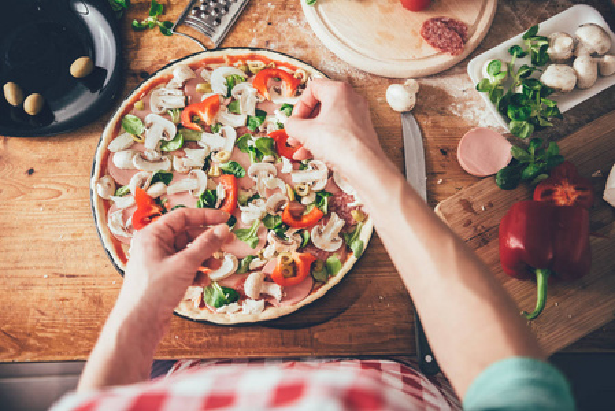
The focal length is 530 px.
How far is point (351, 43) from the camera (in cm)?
64.8
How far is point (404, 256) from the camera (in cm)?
43.1
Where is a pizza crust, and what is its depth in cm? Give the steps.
Pixel: (121, 254)
Edges: (143, 84), (266, 319)
Size in the image = √((266 − 143)² + (319 − 84)²) = 265 px
Actual size ≈ 29.9 cm
Distance = focal length × actual size / size in the image = 530 × 29.9 / 265 = 59.8 cm
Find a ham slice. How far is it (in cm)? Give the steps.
Pixel: (484, 152)
Edges: (458, 152), (510, 151)
Size in the image = √((510 − 458)² + (152 − 151)²) = 52 px
Actual size ≈ 6.0 cm
Distance = focal length × actual size / size in the image = 530 × 6.0 / 52 = 61.2 cm
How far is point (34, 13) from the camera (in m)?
0.664
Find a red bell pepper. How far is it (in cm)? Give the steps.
Pixel: (544, 244)
Edges: (523, 314), (559, 206)
Size in the image = √((559 − 523)² + (314 − 206)²) = 114 px
Actual size ≈ 11.8 cm
Distance = focal length × actual size / size in the image = 530 × 11.8 / 114 = 54.9 cm
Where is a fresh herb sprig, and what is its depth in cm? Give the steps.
Pixel: (529, 165)
Edges: (496, 182), (558, 147)
Size in the image = √((558 − 496)² + (182 − 147)²) = 71 px
Actual size ≈ 7.9 cm
Distance = focal length × actual size / size in the image = 530 × 7.9 / 71 = 59.0 cm
